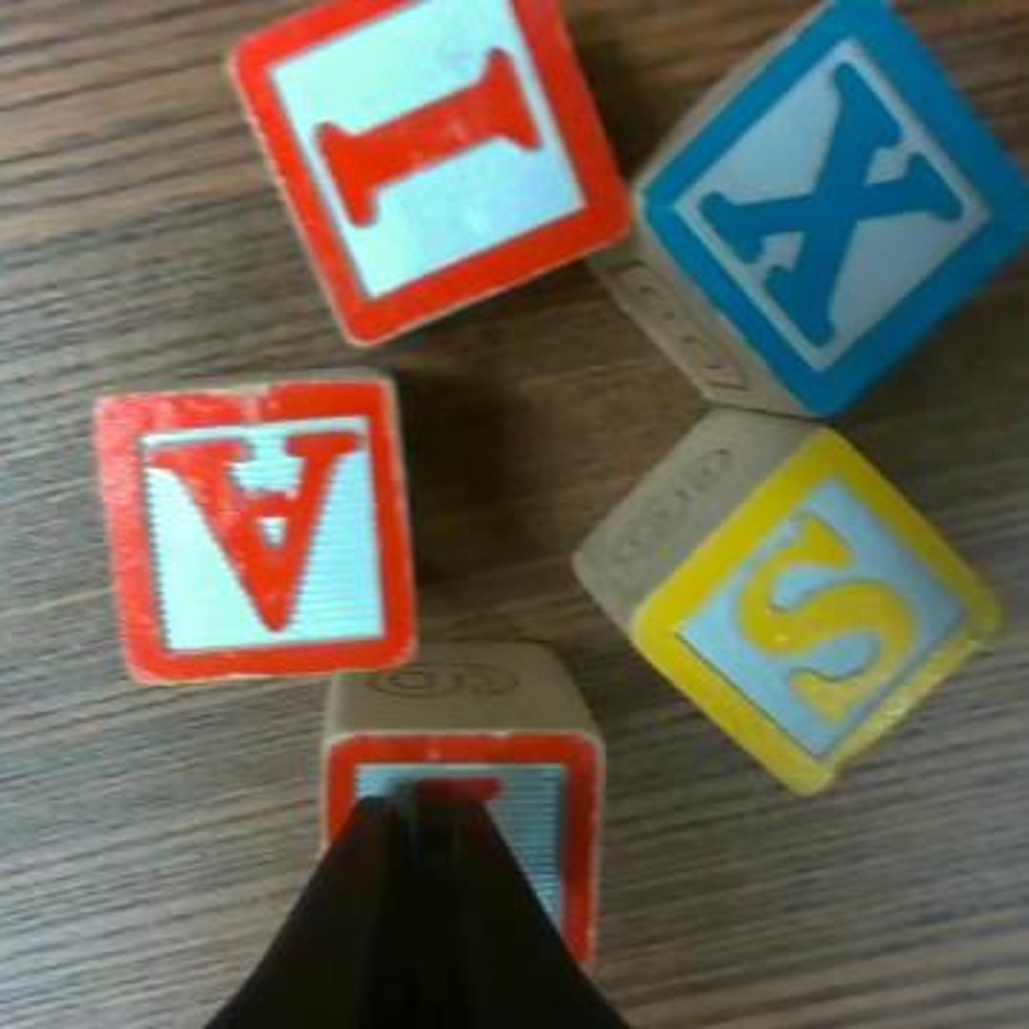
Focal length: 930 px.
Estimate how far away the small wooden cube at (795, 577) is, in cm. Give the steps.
Real span ≈ 2.9 cm
Endpoints: (683, 690), (887, 486)
Span in pixels = sqrt((887 - 683)^2 + (690 - 486)^2) = 288 px
Depth = focal length * real span / span in pixels = 930 * 2.9 / 288 = 9.4 cm
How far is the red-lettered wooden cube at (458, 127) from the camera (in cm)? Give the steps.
Real span ≈ 2.9 cm
Endpoints: (288, 199), (577, 77)
Span in pixels = sqrt((577 - 288)^2 + (199 - 77)^2) = 314 px
Depth = focal length * real span / span in pixels = 930 * 2.9 / 314 = 8.6 cm
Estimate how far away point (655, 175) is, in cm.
8.7
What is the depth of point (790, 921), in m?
0.137
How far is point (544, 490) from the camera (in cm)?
12.3
